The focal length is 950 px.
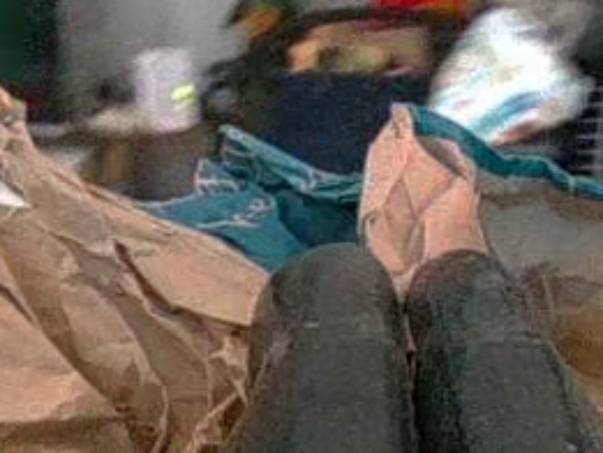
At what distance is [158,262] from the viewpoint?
4.49 inches

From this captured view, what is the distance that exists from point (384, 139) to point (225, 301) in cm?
2.9

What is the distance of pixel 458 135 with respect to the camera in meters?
0.14

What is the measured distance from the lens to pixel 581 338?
10.8 cm

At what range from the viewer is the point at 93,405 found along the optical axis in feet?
0.35

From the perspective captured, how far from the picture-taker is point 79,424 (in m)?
0.11

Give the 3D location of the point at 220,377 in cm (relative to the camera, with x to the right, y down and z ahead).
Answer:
(-1.0, 1.8, 11.2)

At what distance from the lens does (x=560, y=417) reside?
66 mm

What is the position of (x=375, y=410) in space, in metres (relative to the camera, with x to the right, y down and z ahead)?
(0.005, 0.013, 0.068)

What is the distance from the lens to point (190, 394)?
11.1 centimetres

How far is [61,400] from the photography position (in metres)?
0.11

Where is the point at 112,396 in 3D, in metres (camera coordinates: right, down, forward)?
(-0.022, 0.020, 0.109)

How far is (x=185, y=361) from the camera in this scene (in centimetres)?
11.1

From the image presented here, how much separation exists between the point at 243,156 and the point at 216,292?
43 mm
